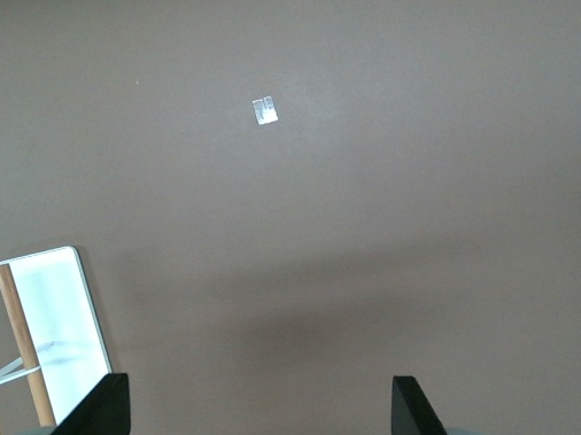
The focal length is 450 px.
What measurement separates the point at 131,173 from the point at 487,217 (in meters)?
0.445

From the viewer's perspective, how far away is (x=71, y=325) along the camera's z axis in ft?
1.890

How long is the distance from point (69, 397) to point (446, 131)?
59.4cm

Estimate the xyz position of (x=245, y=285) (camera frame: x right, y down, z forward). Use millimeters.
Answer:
(-58, 86, 566)

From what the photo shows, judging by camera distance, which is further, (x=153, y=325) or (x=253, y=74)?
(x=153, y=325)

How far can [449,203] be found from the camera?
546 mm

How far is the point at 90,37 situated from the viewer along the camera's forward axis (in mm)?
540

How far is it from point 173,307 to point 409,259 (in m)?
0.305

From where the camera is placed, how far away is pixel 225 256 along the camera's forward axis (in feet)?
1.849

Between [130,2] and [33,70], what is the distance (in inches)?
5.80

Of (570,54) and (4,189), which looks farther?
(4,189)

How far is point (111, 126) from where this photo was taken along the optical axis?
0.551 meters

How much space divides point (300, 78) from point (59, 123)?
306 mm

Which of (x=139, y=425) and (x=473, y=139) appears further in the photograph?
(x=139, y=425)

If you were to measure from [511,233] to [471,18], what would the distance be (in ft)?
0.861

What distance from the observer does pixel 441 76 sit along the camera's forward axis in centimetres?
52.9

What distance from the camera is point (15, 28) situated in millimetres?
542

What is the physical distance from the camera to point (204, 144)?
549 millimetres

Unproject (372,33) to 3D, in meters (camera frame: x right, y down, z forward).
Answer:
(0.098, -0.219, 0.527)

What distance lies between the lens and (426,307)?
0.561 m

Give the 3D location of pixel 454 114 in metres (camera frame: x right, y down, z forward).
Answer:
(0.197, -0.124, 0.534)
